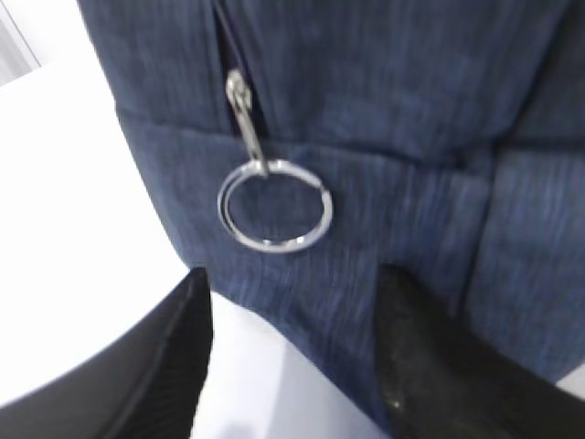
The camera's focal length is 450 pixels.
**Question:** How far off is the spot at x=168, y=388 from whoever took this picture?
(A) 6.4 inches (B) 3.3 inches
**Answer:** B

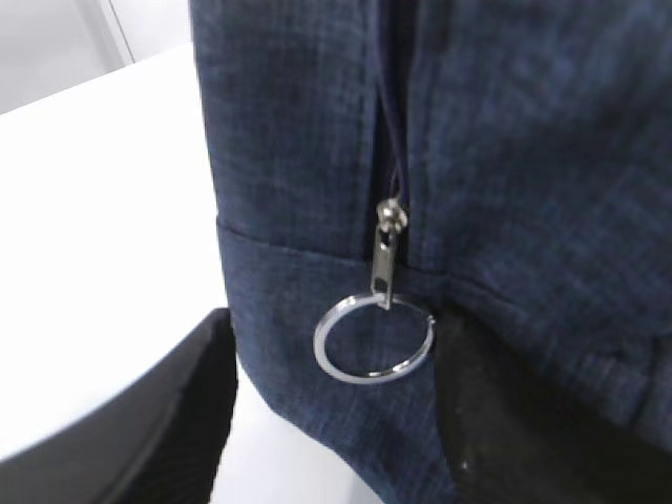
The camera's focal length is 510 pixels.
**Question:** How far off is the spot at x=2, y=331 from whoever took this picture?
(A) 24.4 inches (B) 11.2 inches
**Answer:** B

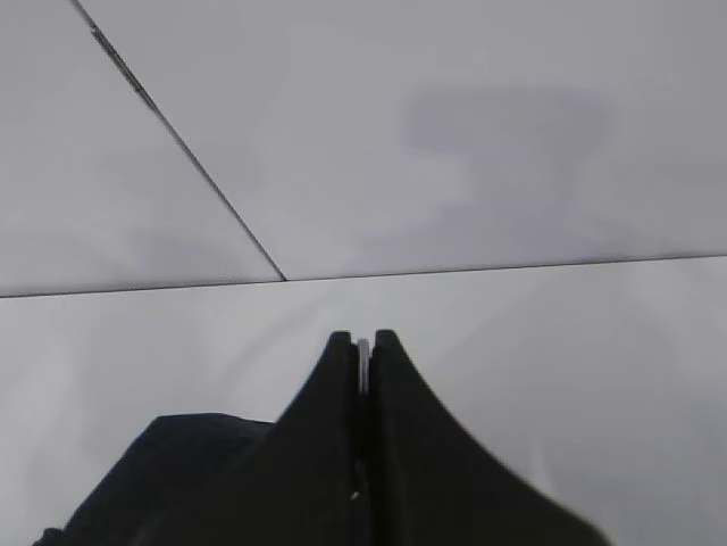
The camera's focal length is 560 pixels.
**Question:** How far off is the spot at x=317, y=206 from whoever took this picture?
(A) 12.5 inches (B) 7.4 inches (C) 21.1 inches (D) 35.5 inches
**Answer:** A

